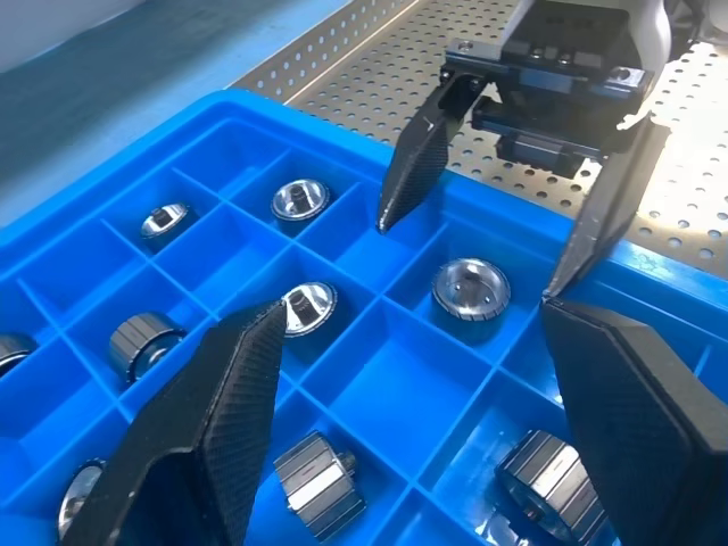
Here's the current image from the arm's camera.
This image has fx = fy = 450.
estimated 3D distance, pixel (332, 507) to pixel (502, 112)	6.8 inches
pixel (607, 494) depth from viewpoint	3.0 inches
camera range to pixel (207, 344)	3.1 inches
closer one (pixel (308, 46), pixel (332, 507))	pixel (332, 507)
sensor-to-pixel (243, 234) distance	10.2 inches
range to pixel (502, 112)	7.5 inches
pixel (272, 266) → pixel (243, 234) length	2.0 inches
